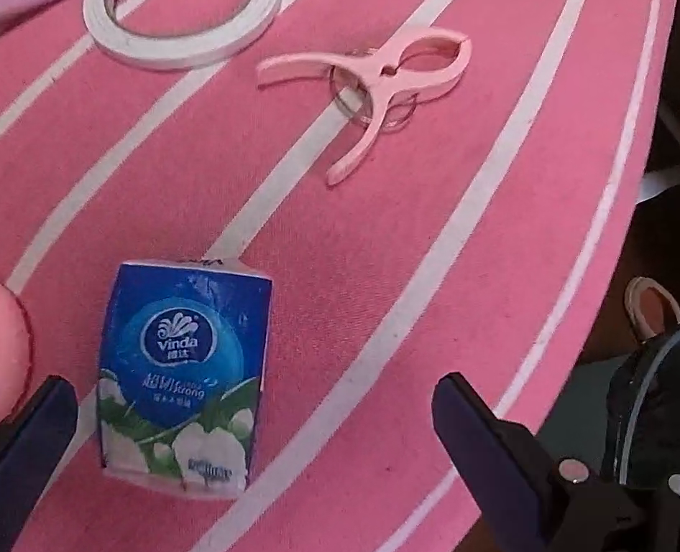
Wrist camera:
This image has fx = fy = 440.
| depth of the tissue pack seen at x=185, y=372 | 13.2 cm |
| estimated depth of point x=387, y=20 | 19.3 cm |
| closest to lens, point x=528, y=69 or point x=134, y=44 | point x=134, y=44 |
| point x=305, y=540 distance from lens | 14.7 cm |
| point x=249, y=197 depth value | 16.4 cm |
